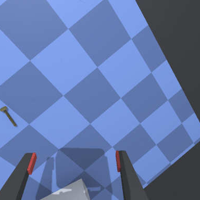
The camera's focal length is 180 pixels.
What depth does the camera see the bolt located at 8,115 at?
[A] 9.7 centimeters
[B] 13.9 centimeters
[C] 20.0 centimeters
C
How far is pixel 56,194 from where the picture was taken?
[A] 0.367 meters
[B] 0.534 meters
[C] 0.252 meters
C
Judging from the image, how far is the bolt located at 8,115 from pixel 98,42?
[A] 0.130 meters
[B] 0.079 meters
A
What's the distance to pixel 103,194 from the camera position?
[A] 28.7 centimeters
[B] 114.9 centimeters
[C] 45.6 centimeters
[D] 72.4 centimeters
A
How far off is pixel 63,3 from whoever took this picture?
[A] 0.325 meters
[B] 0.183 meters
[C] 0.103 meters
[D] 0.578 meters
B
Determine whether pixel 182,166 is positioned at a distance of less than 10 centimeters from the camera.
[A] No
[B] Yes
A
